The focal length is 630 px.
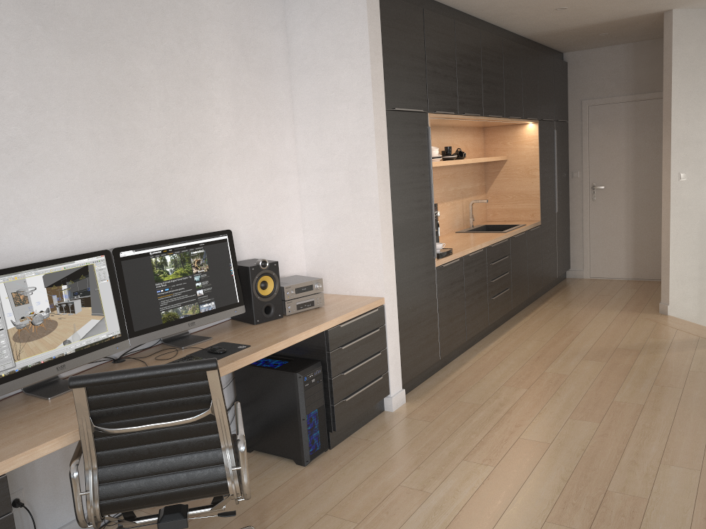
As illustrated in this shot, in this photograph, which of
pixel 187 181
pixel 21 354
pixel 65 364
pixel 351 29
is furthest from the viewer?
pixel 351 29

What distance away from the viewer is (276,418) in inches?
135

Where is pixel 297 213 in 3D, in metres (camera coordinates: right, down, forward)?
(-0.36, -0.34, 4.13)

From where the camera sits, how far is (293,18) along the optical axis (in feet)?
12.9

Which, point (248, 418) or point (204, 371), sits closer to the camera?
point (204, 371)

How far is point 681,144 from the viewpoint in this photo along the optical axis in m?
5.60

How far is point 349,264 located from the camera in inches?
159

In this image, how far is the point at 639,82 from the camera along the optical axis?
7.06 metres

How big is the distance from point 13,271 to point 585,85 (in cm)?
672

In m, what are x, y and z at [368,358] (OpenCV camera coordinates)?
(0.09, 0.57, 3.79)

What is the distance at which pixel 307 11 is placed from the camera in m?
3.88

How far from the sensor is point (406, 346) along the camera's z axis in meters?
4.20

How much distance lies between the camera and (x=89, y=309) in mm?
2709

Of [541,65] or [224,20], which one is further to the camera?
[541,65]

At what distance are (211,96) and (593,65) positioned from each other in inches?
213

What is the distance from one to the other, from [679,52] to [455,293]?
9.73ft

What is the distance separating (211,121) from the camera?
347cm

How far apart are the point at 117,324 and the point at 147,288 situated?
0.23 meters

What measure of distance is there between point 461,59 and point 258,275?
8.29 feet

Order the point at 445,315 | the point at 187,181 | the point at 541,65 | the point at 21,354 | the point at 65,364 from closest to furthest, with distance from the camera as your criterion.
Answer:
the point at 21,354 → the point at 65,364 → the point at 187,181 → the point at 445,315 → the point at 541,65

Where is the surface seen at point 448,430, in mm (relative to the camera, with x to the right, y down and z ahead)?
(563, 978, 3697)

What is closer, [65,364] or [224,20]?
[65,364]

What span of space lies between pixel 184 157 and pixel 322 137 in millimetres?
992
